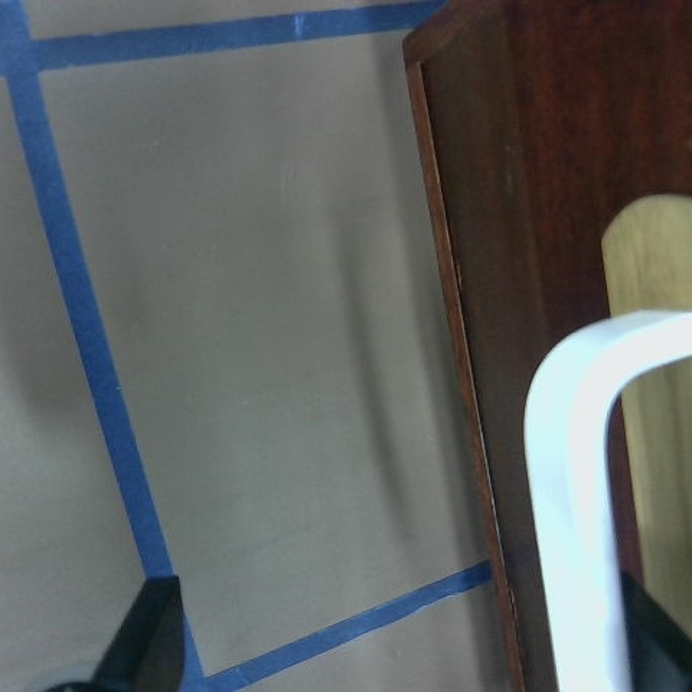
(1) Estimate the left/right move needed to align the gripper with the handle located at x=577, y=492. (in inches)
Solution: 1.4 in to the right
